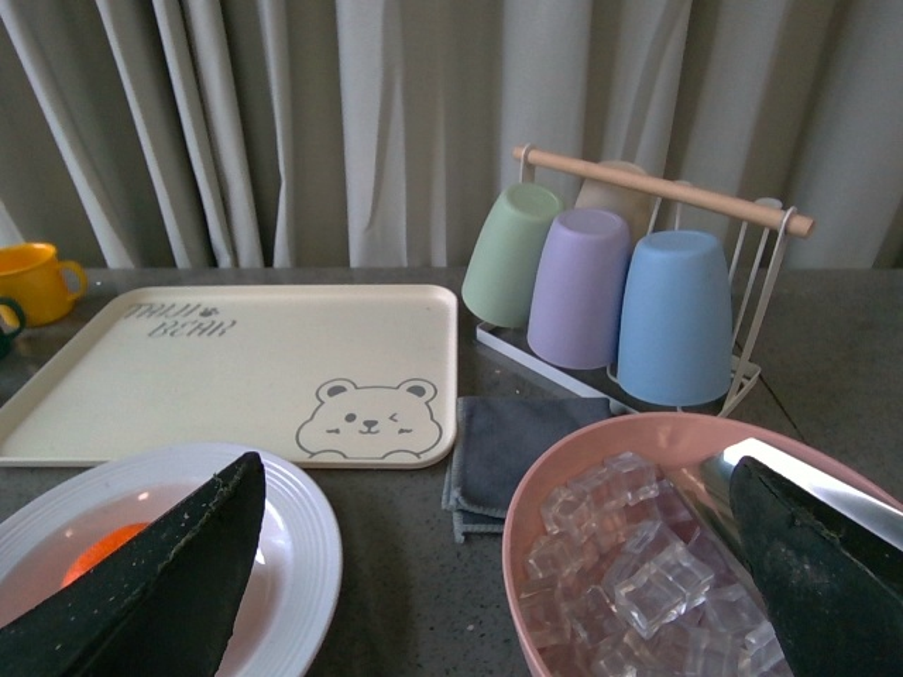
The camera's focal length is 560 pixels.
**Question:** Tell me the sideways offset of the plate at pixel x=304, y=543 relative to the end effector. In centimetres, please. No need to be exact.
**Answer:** 10 cm to the left

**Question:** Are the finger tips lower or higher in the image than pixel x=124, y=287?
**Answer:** lower

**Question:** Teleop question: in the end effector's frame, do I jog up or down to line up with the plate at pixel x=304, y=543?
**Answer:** down

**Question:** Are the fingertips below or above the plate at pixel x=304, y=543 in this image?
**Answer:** above

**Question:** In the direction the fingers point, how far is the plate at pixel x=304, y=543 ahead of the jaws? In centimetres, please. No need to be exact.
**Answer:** 16 cm

